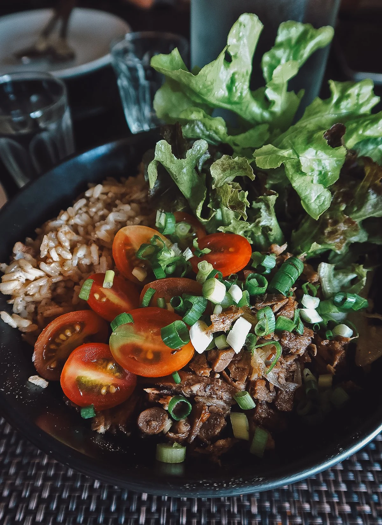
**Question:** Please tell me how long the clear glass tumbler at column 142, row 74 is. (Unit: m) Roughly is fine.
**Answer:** 0.08m

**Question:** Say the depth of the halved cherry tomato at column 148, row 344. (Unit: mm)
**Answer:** 274mm

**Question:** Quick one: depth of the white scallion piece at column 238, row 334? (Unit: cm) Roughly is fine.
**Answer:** 28cm

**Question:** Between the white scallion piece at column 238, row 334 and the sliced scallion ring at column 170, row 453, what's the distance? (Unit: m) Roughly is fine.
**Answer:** 0.06m

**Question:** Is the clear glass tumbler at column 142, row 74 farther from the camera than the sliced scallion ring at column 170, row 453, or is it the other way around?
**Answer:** the clear glass tumbler

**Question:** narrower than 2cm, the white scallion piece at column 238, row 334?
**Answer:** yes

